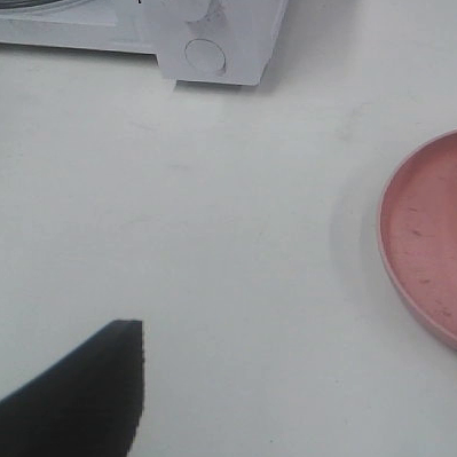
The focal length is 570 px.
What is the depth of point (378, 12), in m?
0.61
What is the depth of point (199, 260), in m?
0.42
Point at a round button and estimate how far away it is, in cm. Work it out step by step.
Pixel: (204, 54)
Edges: (186, 56), (225, 56)
Span in pixels = 225 - 186 = 39 px
Real span ~ 3.5 cm
Distance from the camera = focal length * real span / span in pixels = 570 * 3.5 / 39 = 51.2 cm
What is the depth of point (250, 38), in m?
0.47
